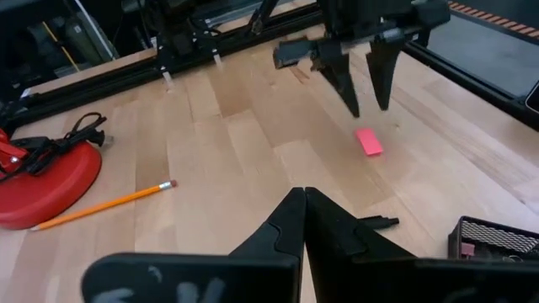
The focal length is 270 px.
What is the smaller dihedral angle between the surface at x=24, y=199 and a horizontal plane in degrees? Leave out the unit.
6
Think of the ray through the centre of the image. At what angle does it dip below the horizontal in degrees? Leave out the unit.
45
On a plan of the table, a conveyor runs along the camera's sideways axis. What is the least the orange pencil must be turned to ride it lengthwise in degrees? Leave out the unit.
14
